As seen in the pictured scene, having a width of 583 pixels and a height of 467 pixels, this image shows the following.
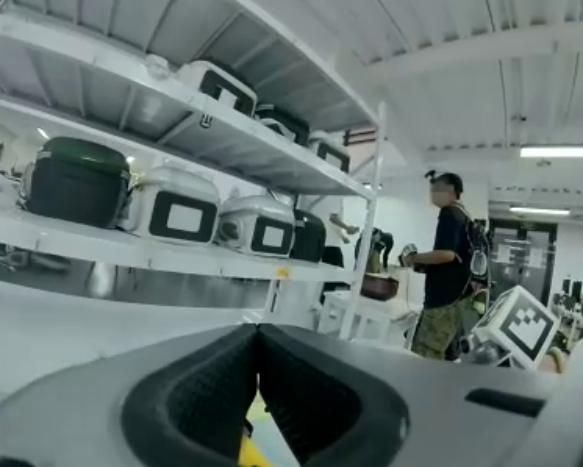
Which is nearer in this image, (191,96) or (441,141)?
(191,96)

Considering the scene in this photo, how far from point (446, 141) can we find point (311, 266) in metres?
3.372

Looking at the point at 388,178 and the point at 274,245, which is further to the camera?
the point at 388,178

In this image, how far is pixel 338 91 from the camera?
1.009 m

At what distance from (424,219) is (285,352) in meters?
5.131

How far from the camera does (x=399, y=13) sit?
1309mm

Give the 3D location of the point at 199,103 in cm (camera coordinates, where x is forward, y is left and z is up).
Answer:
(52.2, 23.3, 33.6)

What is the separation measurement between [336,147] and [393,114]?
202.1cm

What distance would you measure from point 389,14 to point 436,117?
1651 mm

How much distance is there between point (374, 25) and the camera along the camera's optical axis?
148.8 centimetres

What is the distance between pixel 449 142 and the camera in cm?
309.9

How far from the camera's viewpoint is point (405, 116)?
108.05 inches

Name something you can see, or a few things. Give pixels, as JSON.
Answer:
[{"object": "yellow container", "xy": [261, 466]}]

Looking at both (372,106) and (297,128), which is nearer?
(297,128)

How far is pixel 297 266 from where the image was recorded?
89.6 cm

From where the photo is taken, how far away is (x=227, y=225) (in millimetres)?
950

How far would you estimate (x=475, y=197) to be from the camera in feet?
12.342

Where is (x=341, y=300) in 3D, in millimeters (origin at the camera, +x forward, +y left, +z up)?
(1884, -405, -540)
